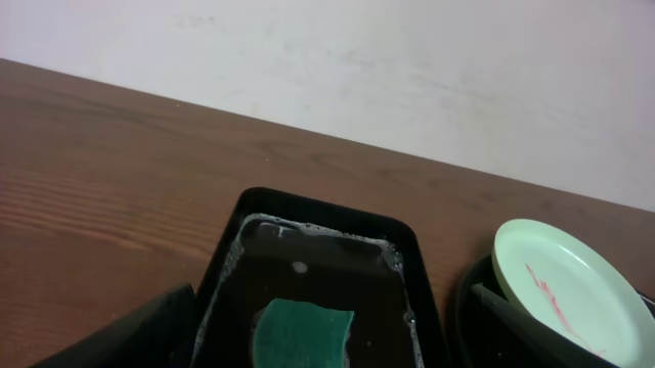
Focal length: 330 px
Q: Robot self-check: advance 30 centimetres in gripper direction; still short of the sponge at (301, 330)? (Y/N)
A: N
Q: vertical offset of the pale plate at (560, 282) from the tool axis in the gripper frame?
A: Down 7.8 inches
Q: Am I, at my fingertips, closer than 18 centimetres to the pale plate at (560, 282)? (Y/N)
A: N
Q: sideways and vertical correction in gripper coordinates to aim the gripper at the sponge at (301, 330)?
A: Left 0.8 inches, then down 5.6 inches
